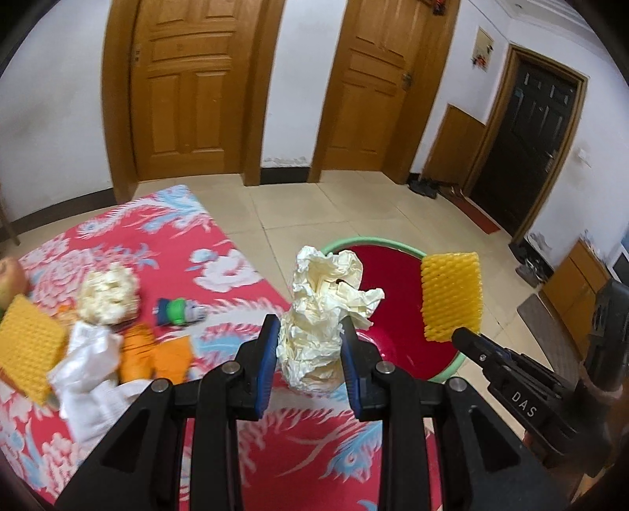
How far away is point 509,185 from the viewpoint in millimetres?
1807

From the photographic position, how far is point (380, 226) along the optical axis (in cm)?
144.5

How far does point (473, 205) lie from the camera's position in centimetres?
216.4

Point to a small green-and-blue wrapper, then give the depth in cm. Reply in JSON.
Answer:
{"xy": [179, 311], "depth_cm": 18.6}

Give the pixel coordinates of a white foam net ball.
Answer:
(108, 293)

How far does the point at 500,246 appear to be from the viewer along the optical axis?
1657 mm

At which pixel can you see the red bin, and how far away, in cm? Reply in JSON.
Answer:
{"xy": [397, 346], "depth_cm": 46.6}

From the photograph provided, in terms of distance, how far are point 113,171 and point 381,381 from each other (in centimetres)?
164.5

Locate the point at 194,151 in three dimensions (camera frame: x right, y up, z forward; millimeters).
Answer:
(-794, 739, 1388)

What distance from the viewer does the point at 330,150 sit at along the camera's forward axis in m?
1.779

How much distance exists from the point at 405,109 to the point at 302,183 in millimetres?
1163

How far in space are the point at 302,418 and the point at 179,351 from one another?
0.113 metres

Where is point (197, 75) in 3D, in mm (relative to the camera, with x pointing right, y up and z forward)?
(-694, 1131, 1036)

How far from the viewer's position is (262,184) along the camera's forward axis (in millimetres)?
1540

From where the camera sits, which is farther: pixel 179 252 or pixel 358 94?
pixel 358 94

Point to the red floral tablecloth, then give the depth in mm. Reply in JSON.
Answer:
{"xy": [223, 272], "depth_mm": 250}

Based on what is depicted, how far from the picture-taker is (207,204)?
1.289 metres

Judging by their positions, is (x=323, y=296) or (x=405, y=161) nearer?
(x=323, y=296)

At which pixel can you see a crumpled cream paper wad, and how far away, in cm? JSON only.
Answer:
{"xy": [326, 303], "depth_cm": 11.4}

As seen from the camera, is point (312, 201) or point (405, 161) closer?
point (312, 201)

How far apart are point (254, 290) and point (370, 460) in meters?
0.193

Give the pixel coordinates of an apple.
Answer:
(10,275)

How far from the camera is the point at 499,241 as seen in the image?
171.9cm
